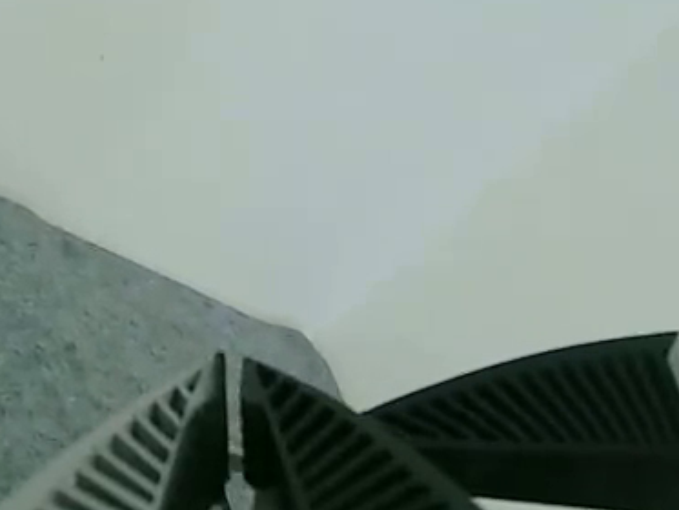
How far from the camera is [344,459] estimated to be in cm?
9.9

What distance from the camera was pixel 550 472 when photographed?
13.3cm

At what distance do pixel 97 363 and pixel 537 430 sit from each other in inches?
12.00

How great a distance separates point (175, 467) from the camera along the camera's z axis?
9.8 cm

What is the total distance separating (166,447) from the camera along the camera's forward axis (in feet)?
0.333

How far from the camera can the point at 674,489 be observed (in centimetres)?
12.8

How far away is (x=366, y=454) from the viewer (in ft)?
0.321

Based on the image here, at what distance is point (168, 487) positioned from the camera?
0.095 m

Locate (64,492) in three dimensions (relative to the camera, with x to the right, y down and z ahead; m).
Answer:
(-0.030, 0.026, 0.090)

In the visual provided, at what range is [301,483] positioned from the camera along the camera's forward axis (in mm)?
95

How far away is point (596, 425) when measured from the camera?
0.419ft

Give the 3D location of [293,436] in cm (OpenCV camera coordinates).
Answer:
(-0.6, 2.3, 10.3)

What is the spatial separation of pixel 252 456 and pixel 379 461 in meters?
0.024

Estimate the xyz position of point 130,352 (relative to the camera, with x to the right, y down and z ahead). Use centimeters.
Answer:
(-10.8, 5.0, 42.3)
